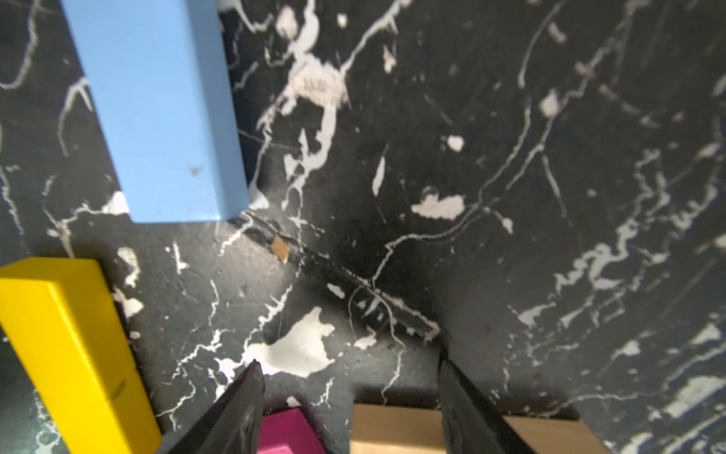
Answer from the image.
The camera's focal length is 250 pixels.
Is the yellow bar seen at (59, 317) sitting left or right of the fingertips? Reply in plain English.

The yellow bar seen at (59, 317) is positioned to the gripper's left.

According to the camera on the gripper, do we move up or down to point at the light blue block seen at (149, 46)? Reply in plain English.

In the wrist camera frame, the gripper points at the light blue block seen at (149, 46) by going up.

how far to the magenta block seen at (286, 431) from gripper tips in each direction
[centimeters] Round it. Reply in plain English.

The end effector reaches the magenta block seen at (286, 431) with its fingertips after moving 3 centimeters to the left, 2 centimeters down and 1 centimeter back.

For pointing straight at the yellow bar seen at (59, 317), is the needed shift up or down in the camera frame? Reply in plain English.

In the camera picture, the vertical way to aim at the yellow bar seen at (59, 317) is up.

